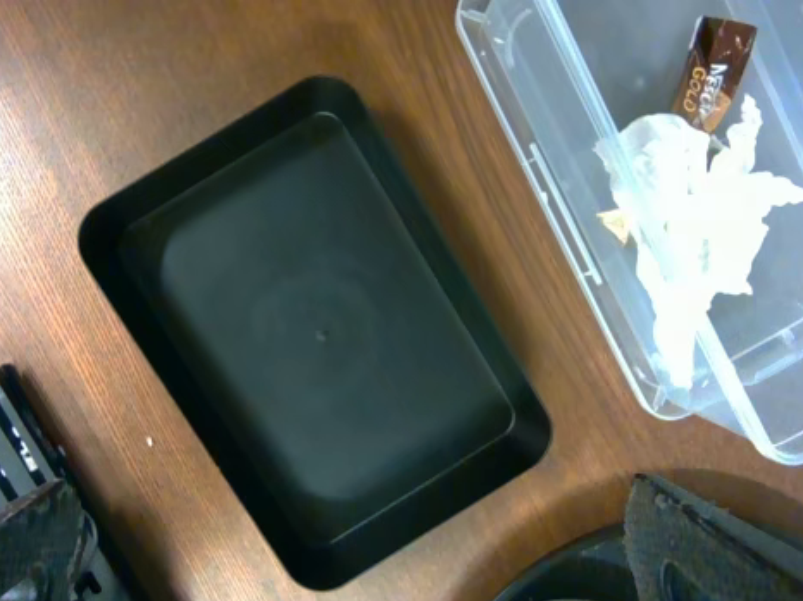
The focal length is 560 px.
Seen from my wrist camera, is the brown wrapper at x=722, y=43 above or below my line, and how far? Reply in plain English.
The up/down move of the end effector in its own frame that lines it up with the brown wrapper at x=722, y=43 is 7.0 cm up.

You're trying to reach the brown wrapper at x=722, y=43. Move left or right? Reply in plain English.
With respect to the fingers, the brown wrapper at x=722, y=43 is located on the right.

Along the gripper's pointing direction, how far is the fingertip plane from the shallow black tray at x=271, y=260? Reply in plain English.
Projected onto the approach axis, the distance from the fingertips to the shallow black tray at x=271, y=260 comes to 26.9 cm.

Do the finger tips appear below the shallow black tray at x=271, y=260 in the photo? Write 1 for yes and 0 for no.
1.

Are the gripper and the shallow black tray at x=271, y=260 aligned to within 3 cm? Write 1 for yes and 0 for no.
0

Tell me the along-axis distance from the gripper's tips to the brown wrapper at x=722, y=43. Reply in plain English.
For the fingertips to be even with the brown wrapper at x=722, y=43, the arm must advance 32.4 cm.

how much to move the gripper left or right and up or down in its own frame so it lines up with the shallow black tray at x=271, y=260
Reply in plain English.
In the tool frame, pointing the fingers straight at the shallow black tray at x=271, y=260 calls for a shift of 5.6 cm left and 5.8 cm down.

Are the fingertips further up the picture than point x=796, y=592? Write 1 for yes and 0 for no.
1.

